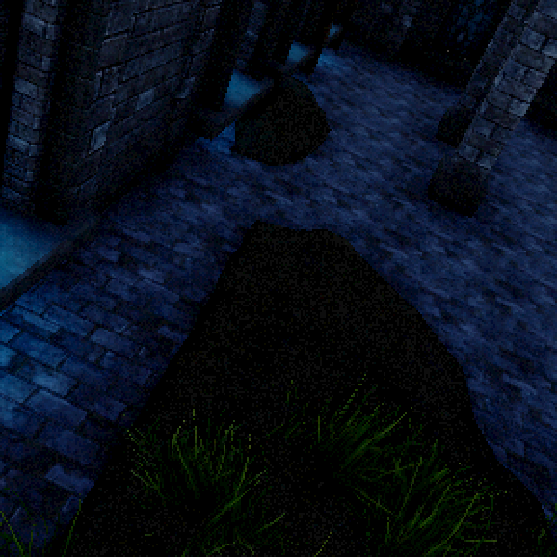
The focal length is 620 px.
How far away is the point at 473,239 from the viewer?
329 inches

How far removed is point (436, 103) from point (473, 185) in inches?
227

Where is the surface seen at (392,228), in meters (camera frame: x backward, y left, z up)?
(-7.77, -1.44, 0.64)

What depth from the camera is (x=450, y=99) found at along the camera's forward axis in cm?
1451

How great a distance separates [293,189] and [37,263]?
4153mm

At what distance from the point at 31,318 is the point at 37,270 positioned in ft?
1.81

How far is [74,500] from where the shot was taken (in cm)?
351

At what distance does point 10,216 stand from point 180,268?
167cm

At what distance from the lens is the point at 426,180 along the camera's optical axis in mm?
9591

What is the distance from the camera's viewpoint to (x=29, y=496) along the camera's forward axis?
135 inches

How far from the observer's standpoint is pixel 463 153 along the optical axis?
8.61m

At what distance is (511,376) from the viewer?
6.04m

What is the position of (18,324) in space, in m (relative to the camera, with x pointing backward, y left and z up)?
(-4.38, 1.84, -0.32)

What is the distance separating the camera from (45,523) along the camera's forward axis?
3.16m

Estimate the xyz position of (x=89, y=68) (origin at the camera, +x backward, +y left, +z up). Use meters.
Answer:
(-3.77, 1.16, 1.30)

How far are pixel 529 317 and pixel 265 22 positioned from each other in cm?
505

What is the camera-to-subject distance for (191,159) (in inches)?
290
